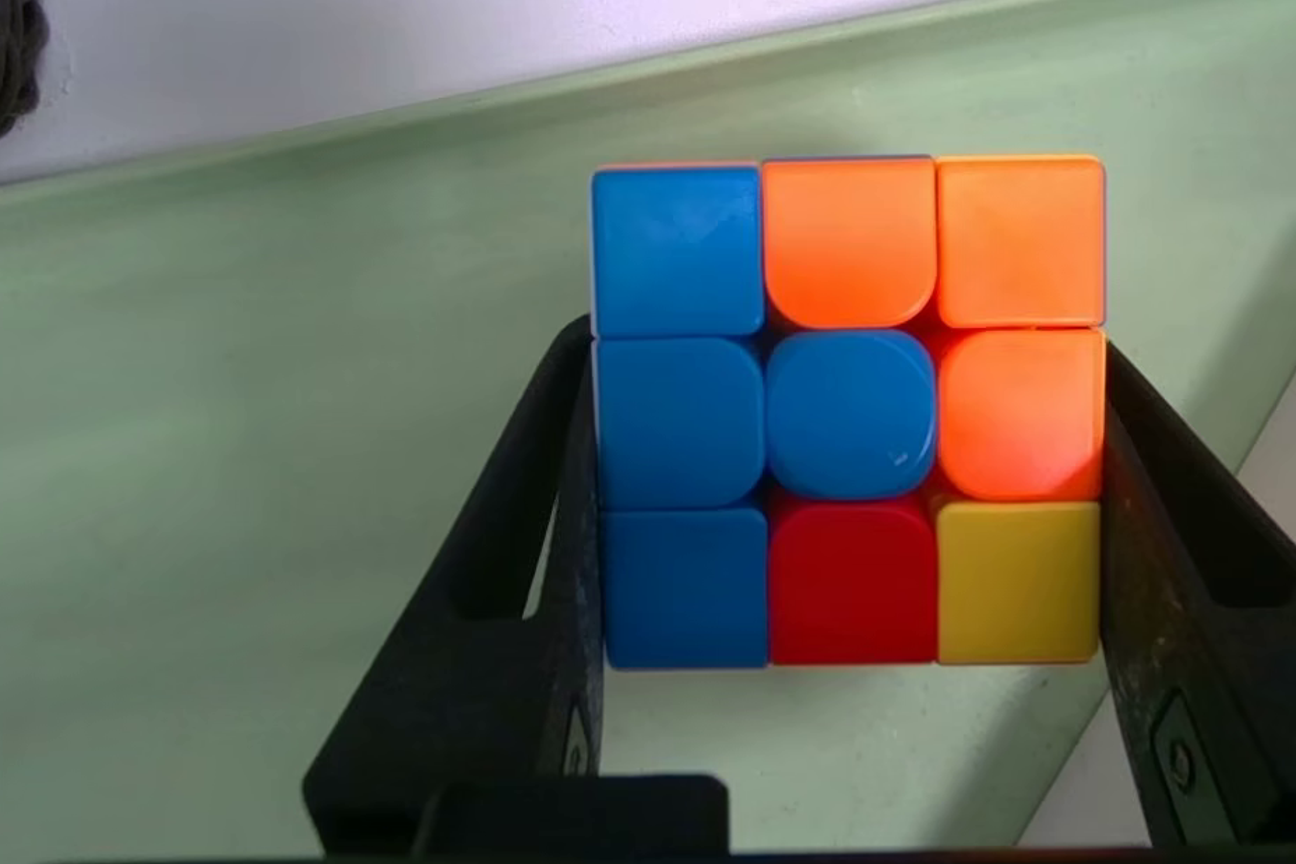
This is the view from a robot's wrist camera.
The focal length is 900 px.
Judging by the image, how wide do you think the puzzle cube is? Measure in metres.
roughly 0.064 m

